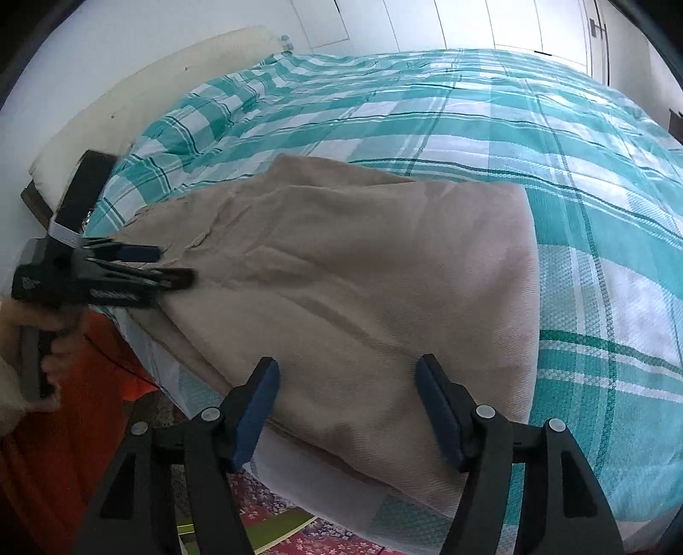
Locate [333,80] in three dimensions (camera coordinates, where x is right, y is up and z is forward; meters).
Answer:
(-0.043, 0.785, 0.741)

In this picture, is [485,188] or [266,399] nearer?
[266,399]

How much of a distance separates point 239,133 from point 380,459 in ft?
2.62

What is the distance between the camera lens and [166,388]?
0.636 feet

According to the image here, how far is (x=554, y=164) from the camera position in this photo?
0.19 metres

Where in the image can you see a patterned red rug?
[307,542]

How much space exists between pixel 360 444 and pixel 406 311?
0.227ft

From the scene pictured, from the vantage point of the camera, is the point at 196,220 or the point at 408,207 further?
the point at 196,220

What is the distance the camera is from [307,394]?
120mm

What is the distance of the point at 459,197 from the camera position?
161 millimetres

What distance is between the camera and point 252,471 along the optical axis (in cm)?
13.2

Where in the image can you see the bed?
(598, 255)

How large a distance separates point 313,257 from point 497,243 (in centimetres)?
11.6

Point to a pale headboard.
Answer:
(149, 94)

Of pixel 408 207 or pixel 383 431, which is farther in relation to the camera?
pixel 408 207

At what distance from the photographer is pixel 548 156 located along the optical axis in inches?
7.79

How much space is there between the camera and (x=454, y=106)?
0.32 m

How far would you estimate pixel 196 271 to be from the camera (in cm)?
21.4

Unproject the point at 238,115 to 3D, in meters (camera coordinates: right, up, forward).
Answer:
(-0.369, 0.619, 0.712)

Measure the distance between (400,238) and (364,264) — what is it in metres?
0.03
